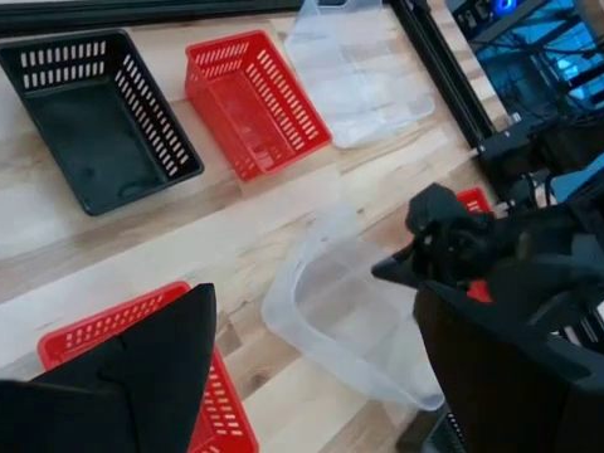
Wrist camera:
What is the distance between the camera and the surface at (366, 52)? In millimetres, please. 664 mm
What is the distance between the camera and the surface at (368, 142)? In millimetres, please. 600 mm
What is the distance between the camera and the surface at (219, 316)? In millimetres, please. 396 mm
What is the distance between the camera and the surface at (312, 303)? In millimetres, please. 461 mm
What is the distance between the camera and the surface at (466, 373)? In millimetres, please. 85 mm
